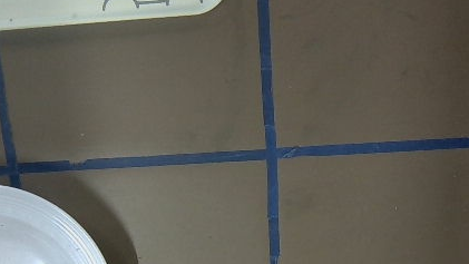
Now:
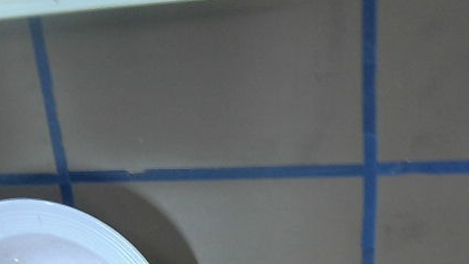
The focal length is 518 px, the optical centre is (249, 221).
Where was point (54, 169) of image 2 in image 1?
[4, 162]
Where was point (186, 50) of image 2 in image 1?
[120, 60]
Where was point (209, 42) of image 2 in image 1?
[139, 54]
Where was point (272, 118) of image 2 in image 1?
[191, 114]
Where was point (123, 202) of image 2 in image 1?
[66, 188]
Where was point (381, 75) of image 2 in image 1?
[274, 79]
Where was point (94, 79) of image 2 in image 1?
[42, 84]
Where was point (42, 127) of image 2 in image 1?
out of view
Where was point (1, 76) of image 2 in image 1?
out of view
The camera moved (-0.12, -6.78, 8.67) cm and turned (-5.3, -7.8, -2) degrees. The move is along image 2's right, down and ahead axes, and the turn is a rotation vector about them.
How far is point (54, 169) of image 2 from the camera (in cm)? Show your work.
Same point in image 1: (4, 162)
Lens distortion: small
Without the rotation = (4, 162) rotated by (5.3, 7.8, 2) degrees = (85, 110)
Parallax in y = 110 − 169 = -59 px
Pixels from centre = 110 − 221 = -111 px
Depth = (focal length × move down − pixels from centre × move ahead) / parallax = (518 × (-6.78) − (-111) × 8.67) / (-59) = (-3512.04 − (-962.37)) / (-59) = -2549.67 / (-59) = 43.2 cm
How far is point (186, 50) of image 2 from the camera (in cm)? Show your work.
Same point in image 1: (120, 60)
Lens distortion: small
Without the rotation = (120, 60) rotated by (5.3, 7.8, 2) degrees = (196, 7)
Parallax in y = 7 − 50 = -43 px
Pixels from centre = 7 − 221 = -214 px
Depth = (focal length × move down − pixels from centre × move ahead) / parallax = (518 × (-6.78) − (-214) × 8.67) / (-43) = (-3512.04 − (-1855.38)) / (-43) = -1656.66 / (-43) = 38.5 cm
